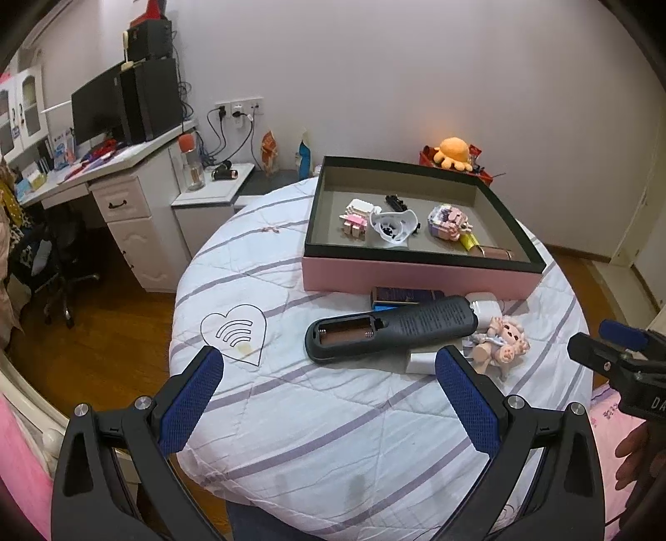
1. I want to know how far point (402, 480) is from the camera. Measure in millimeters. Answer in a sentence.
Along the camera's viewing axis, point (402, 480) is 132 mm out.
2. Of the two, point (197, 286) and point (331, 111), which is closest to the camera? Answer in a sentence.
Comparing point (197, 286) and point (331, 111), the smaller distance from the camera belongs to point (197, 286).
3. Would you say point (177, 247) or point (298, 473) is farther from the camera? Answer in a sentence.
Of the pair point (177, 247) and point (298, 473), the one farther out is point (177, 247).
4. Is point (120, 229) more distant from the camera than 400 mm?
yes
5. Are the camera and point (481, 152) separated by more than 2000 mm?
no
6. Can you estimate how far point (120, 229) is from point (331, 111), in millimeters? Answer in a sentence.
Measured in 3D, the distance from point (331, 111) to point (120, 229) is 1076 mm.
7. what is distance between point (402, 480) and point (481, 152)
Measure in millimeters. Answer in a sentence.
The real-world distance between point (402, 480) and point (481, 152) is approximately 1457 mm.
8. Measure the straight-line distance from point (298, 473) to point (197, 286). Measure in millimeters. Answer in a sentence.
The direct distance between point (298, 473) and point (197, 286) works out to 211 mm.
